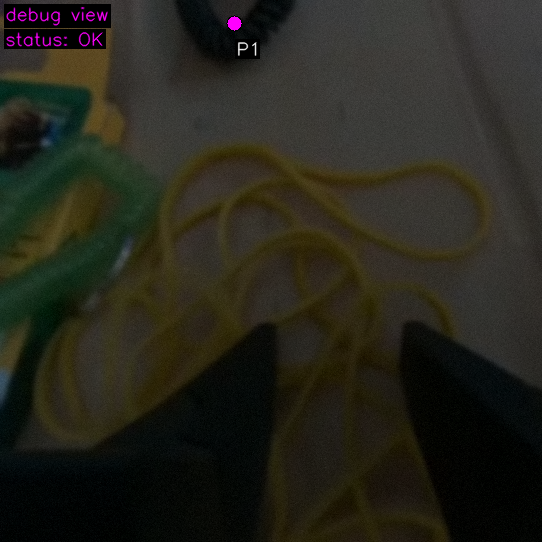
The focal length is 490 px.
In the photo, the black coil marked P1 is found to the left of the gripper.
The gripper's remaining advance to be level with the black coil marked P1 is 5.9cm.
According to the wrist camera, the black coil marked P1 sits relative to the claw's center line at 7.2cm up.
